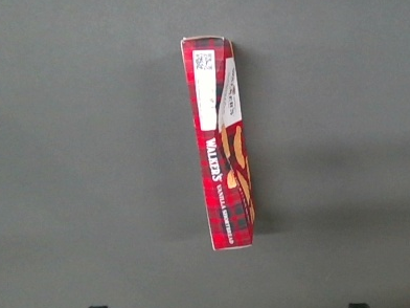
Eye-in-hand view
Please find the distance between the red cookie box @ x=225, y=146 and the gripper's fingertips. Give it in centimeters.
25.7 cm.
